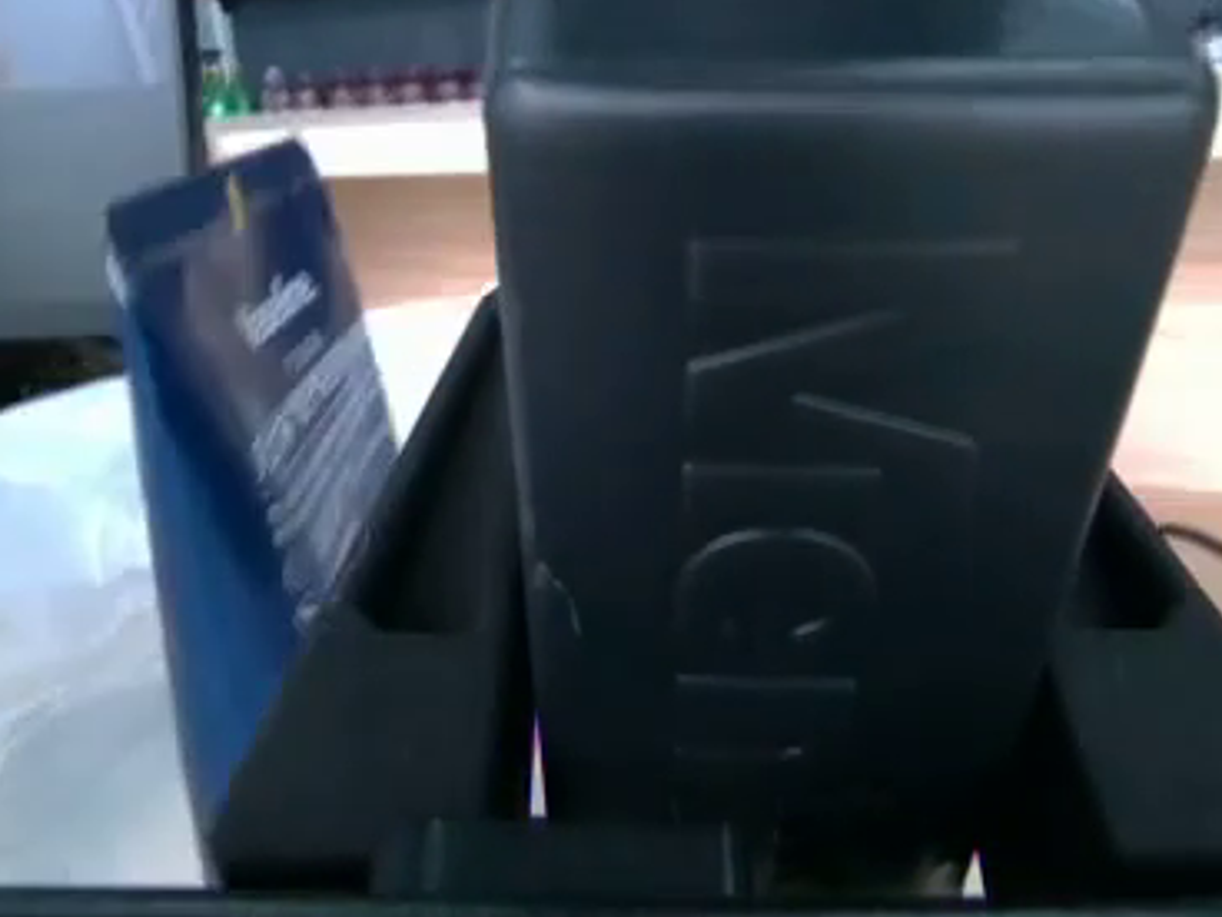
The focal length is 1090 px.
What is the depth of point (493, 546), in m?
0.088
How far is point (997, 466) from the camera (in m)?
0.065
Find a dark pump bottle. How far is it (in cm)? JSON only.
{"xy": [848, 114], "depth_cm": 5.3}
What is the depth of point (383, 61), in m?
1.891
